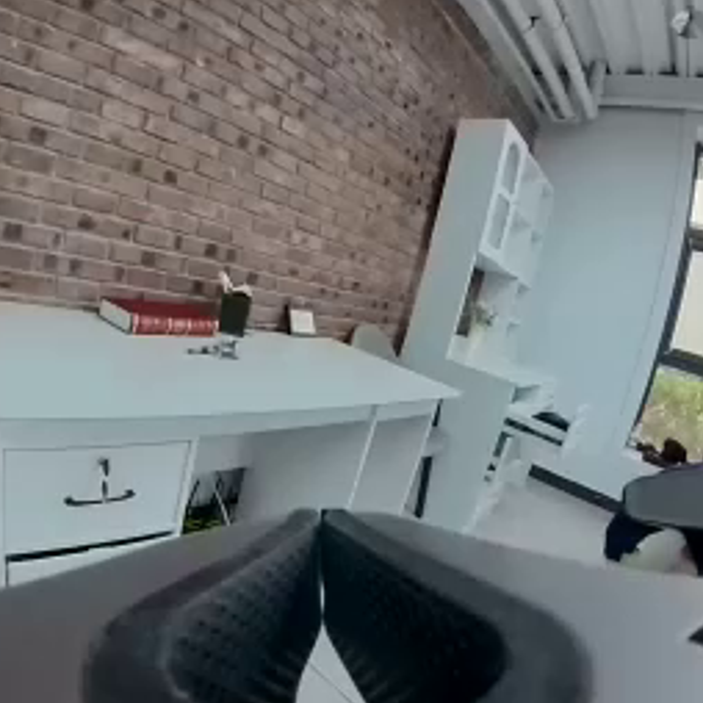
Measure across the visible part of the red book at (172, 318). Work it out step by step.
True span ≈ 29.1 cm
Opposite edges: (100, 312), (215, 322)
Span in pixels = √((215 - 100)² + (322 - 312)²) = 115 px
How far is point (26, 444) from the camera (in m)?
0.49
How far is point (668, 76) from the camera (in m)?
2.06
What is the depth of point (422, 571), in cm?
7.5
